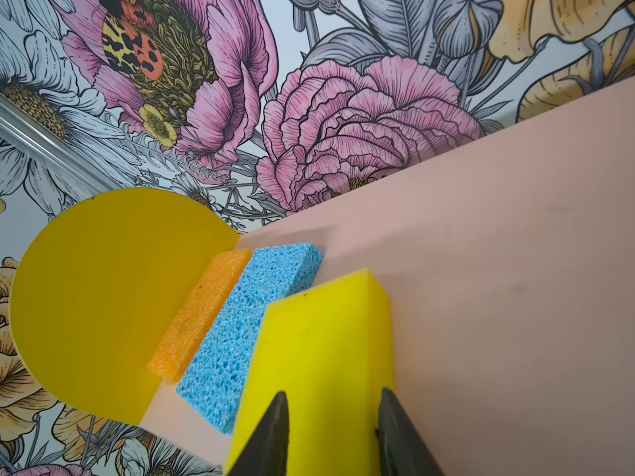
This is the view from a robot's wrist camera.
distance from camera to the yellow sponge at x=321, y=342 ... 119 mm
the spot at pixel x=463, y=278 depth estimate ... 121 mm
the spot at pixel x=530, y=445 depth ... 76 mm
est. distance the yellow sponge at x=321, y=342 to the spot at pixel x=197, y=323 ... 147 mm
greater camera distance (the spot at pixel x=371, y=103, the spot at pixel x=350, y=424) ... the spot at pixel x=371, y=103
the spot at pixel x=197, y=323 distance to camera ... 223 mm
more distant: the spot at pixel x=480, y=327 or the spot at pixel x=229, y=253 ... the spot at pixel x=229, y=253
